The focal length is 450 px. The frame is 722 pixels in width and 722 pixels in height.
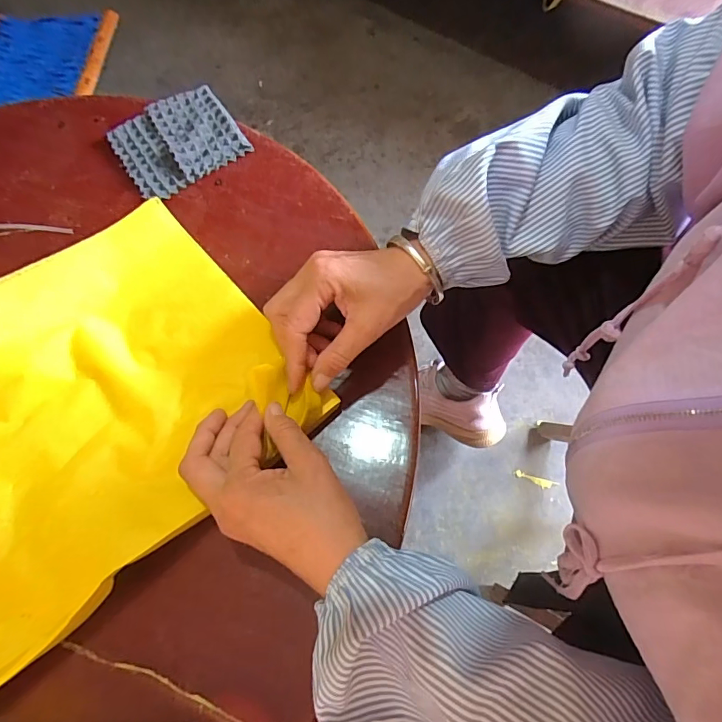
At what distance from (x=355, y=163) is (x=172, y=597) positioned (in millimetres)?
1094

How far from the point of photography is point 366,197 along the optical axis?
1.101 m

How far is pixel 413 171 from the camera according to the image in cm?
111.7

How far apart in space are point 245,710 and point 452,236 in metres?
0.351

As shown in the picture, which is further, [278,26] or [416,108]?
[278,26]

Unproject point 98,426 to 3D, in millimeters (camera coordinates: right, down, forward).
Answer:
(-202, 51, 347)

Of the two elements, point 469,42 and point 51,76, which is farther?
point 469,42

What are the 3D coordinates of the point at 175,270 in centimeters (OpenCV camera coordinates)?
(-16.4, -8.0, 40.1)

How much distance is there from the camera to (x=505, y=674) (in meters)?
0.229

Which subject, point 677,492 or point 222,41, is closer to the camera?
point 677,492

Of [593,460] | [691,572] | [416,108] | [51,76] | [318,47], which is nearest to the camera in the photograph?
[691,572]

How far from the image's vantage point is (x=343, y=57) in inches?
52.22

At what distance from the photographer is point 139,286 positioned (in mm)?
395

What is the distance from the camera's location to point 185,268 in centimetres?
40.1

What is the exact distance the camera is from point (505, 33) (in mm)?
1303

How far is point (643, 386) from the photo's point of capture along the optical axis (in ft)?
0.757

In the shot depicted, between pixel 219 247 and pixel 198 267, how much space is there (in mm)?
55

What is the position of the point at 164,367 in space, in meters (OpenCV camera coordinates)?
(-0.160, 0.006, 0.368)

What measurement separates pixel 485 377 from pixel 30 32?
44.45 inches

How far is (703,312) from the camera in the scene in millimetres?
208

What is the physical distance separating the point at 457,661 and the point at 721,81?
1.134 feet

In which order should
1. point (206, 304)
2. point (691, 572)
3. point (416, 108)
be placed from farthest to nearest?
1. point (416, 108)
2. point (206, 304)
3. point (691, 572)

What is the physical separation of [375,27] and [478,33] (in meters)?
0.312
